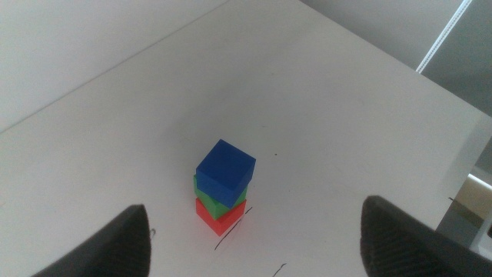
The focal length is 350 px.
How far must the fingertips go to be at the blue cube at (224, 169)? 27.7 centimetres
